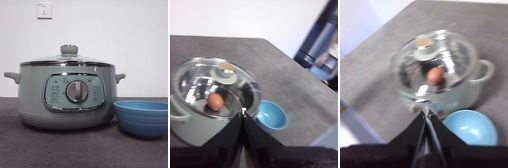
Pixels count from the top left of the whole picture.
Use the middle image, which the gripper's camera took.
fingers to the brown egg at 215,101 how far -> About 12.6 inches
